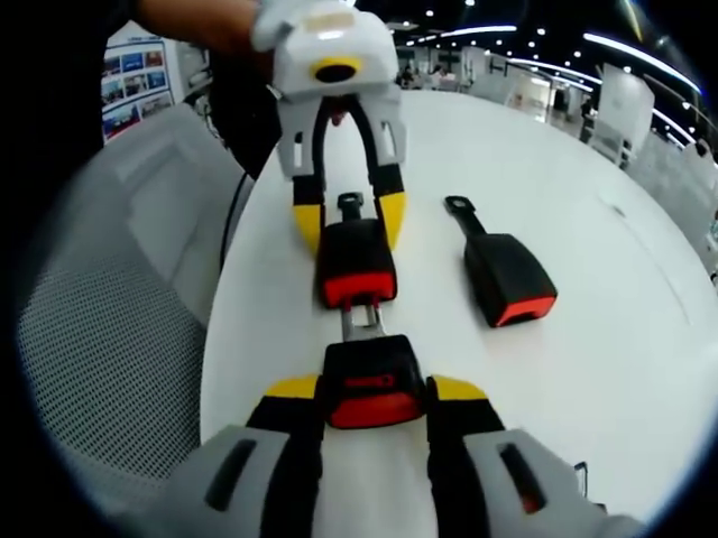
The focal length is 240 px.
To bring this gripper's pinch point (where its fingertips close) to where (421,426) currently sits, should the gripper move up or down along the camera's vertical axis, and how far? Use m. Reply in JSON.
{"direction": "down", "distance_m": 0.021}

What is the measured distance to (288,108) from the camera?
133 millimetres

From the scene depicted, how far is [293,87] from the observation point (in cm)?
10.7

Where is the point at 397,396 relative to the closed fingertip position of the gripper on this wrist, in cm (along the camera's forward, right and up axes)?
(-2.8, 1.0, 0.6)

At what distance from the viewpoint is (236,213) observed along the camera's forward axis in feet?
0.905

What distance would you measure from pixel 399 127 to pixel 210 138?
0.298 metres

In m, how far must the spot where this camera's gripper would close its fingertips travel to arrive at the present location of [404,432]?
0.035

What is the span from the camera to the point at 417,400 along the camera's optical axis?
0.319ft

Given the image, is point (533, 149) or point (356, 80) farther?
point (533, 149)

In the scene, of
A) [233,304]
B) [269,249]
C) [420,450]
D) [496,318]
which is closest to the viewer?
[420,450]

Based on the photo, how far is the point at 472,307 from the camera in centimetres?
15.3

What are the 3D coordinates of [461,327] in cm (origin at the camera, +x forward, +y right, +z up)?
(14.4, 6.2, -3.6)

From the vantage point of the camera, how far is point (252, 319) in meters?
0.161

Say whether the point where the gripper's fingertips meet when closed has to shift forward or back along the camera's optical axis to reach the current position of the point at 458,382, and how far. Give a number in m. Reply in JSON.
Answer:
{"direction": "back", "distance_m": 0.033}

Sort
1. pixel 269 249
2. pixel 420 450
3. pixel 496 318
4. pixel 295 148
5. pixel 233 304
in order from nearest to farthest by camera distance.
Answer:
pixel 420 450 < pixel 496 318 < pixel 295 148 < pixel 233 304 < pixel 269 249

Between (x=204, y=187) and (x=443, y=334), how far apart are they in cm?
30.8

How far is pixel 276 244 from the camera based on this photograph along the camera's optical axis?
0.215m

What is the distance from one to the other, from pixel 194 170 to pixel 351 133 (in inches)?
13.30

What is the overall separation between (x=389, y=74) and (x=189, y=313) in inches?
9.79

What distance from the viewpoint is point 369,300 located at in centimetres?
15.1

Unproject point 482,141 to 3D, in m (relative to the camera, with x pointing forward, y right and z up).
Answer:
(0.401, 0.245, 0.280)

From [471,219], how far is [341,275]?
0.144 metres

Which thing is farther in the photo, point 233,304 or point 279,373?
point 233,304

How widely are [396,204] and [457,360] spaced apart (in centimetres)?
11.7

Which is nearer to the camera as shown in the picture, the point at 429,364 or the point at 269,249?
the point at 429,364

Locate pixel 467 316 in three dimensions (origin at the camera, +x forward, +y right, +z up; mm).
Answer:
(149, 68, -29)

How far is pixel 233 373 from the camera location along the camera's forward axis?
0.132 meters
